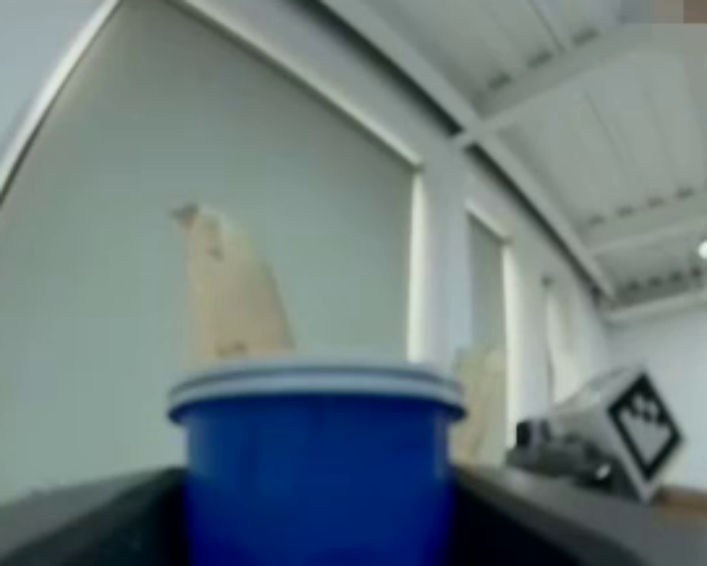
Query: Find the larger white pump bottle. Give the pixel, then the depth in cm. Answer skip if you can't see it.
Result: skip
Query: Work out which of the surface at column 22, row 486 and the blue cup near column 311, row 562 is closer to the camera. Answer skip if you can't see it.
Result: The blue cup near column 311, row 562.
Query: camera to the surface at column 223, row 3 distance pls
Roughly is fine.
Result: 116 centimetres.
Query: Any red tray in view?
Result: Nope.
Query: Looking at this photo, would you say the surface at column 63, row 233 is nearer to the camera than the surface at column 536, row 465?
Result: Nope.
